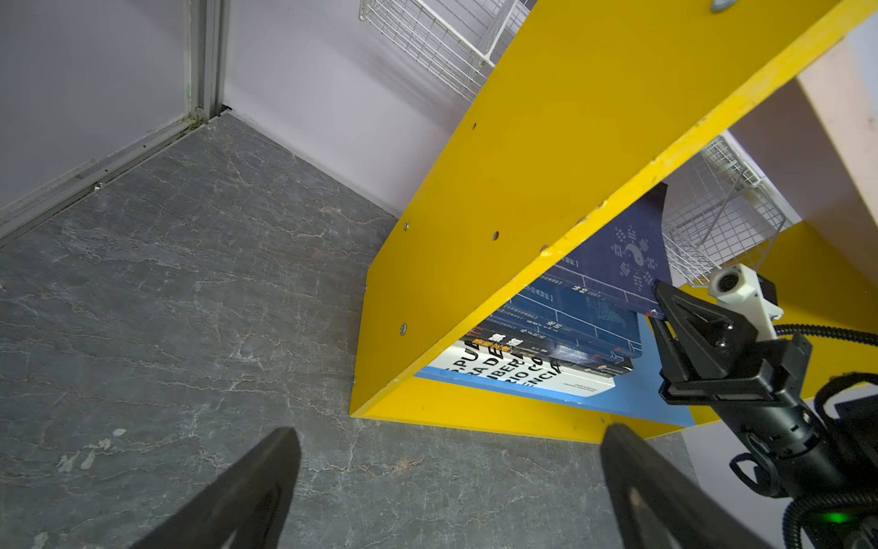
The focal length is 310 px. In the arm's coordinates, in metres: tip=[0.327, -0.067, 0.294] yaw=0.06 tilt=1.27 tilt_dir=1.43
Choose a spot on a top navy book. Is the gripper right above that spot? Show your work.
Top navy book: at (614, 269)
Where the gripper would land: (266, 532)
Offset right in the image ≈ 0.174 m
Offset up in the image ≈ 0.152 m
Image right, in the arm's axes = (cos(yaw), sin(yaw)) = (cos(0.06), sin(0.06)) = (0.998, 0.060)
Image up, in the arm's axes = (-sin(yaw), cos(yaw)) = (-0.060, 0.998)
Move = offset right × image right + offset up × image up = 0.174 × (0.998, 0.060) + 0.152 × (-0.060, 0.998) = (0.165, 0.162) m
New position = tip + move = (0.327, -0.067) + (0.165, 0.162) = (0.492, 0.095) m
Distance to move = √(0.165² + 0.162²) = 0.231 m
Lined up (within 0.02 m)? 0.231 ≥ 0.02, so no
